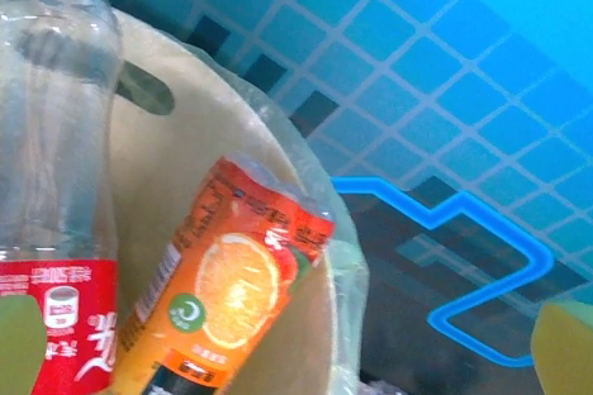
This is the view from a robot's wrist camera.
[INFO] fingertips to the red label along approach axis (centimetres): 5.8
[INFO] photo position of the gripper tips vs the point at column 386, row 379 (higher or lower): higher
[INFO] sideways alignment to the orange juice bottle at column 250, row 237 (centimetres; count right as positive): -1.5
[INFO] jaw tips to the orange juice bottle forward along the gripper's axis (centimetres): 9.0
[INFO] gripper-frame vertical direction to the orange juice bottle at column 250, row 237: down
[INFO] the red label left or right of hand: left
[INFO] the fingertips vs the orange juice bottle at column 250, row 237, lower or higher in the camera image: lower
